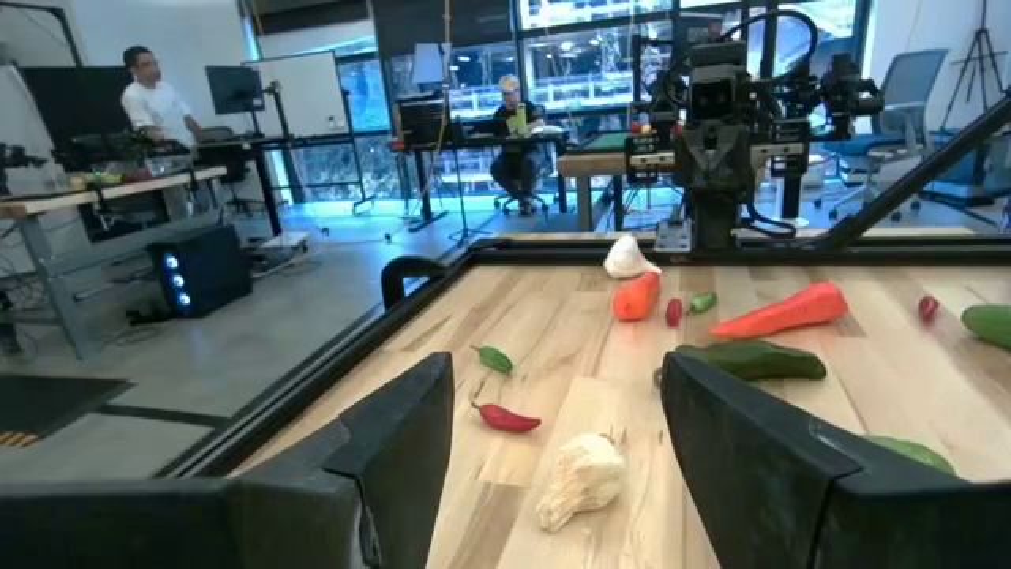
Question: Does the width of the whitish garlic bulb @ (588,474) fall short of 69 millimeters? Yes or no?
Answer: Yes.

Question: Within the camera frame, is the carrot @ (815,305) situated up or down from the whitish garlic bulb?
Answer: Up.

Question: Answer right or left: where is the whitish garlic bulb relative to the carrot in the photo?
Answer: Left.

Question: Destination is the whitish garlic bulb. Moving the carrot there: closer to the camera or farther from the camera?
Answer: Closer.

